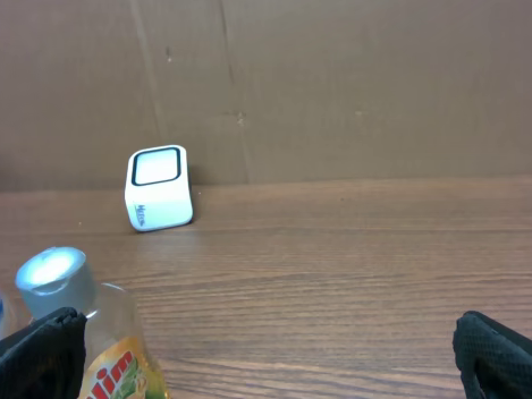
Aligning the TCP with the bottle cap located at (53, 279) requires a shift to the left.
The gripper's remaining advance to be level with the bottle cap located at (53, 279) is 74 mm.
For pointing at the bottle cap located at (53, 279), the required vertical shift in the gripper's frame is down.
